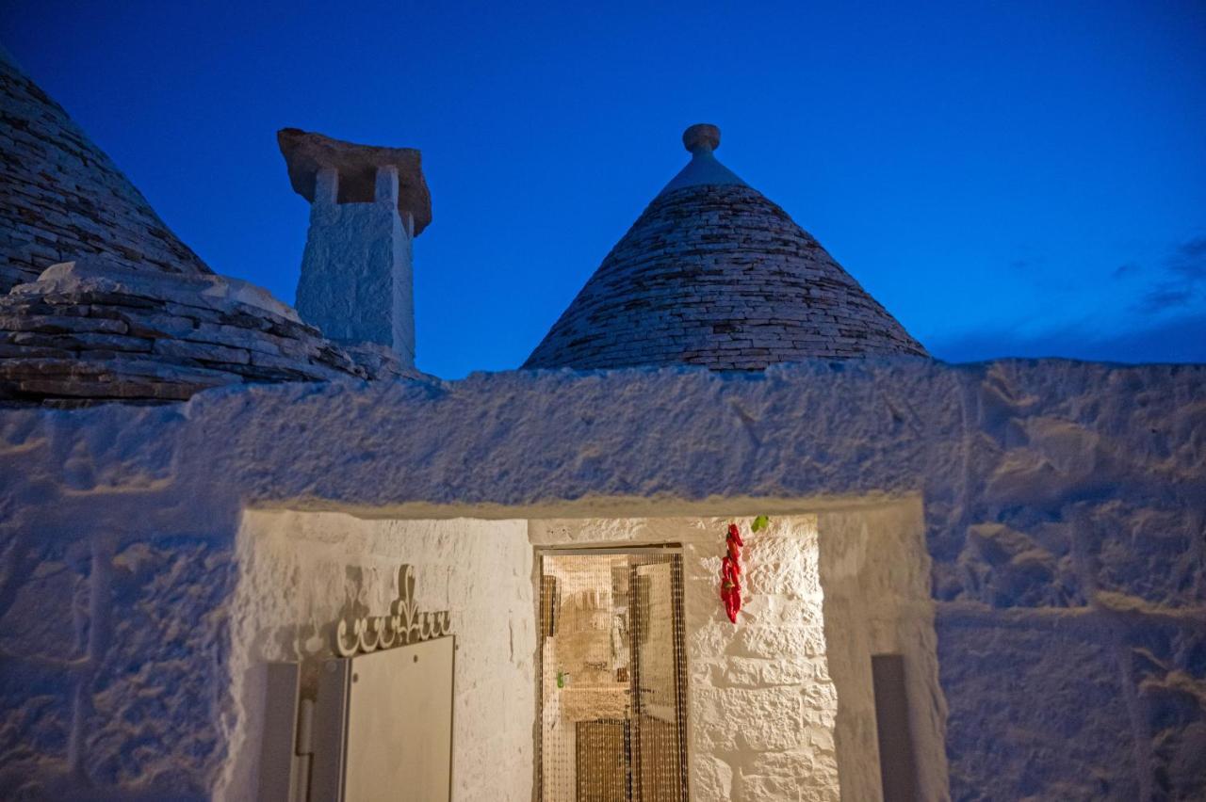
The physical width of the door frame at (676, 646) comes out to 0.66 m.
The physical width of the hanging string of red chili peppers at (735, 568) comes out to 0.09 m.
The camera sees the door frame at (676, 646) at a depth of 3.68 m.
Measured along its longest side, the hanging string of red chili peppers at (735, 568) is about 0.46 m.
